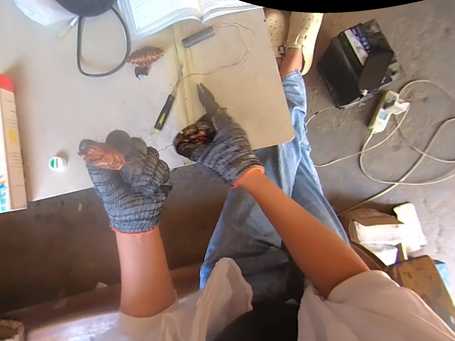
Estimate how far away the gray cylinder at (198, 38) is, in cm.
48.5
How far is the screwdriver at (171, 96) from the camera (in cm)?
48.3
